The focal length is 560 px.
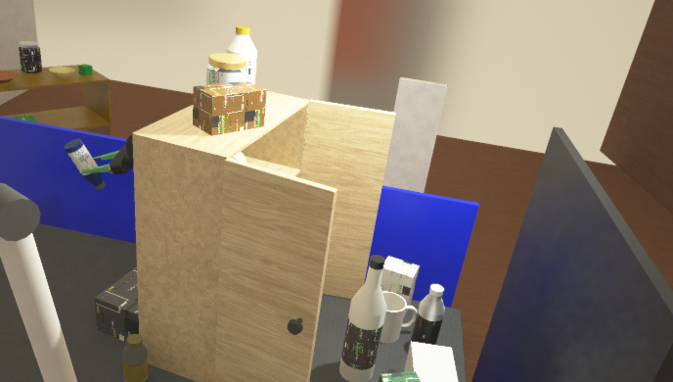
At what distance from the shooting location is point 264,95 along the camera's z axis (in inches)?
41.81

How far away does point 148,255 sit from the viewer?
1070mm

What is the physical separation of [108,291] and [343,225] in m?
0.577

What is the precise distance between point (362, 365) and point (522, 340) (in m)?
0.350

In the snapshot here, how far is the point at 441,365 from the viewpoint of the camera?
3.889 ft

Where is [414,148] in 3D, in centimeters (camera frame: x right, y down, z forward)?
(39.3, -21.5, 286.2)

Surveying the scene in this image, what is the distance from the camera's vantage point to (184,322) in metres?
1.110

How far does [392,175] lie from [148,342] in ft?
6.387

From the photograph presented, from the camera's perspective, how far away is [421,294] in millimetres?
1767

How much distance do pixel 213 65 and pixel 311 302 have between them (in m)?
0.490

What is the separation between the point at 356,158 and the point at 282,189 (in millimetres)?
458

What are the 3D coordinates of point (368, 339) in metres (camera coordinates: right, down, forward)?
(0.067, 0.311, 1.173)

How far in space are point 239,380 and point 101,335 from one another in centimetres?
37.3

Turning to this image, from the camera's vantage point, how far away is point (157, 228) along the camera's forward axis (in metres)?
1.037

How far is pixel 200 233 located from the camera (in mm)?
1011

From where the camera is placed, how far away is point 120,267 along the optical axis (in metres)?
1.488

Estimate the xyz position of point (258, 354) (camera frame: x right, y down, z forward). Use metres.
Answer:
(-0.148, 0.310, 1.055)

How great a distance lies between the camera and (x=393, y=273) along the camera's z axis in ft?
4.660
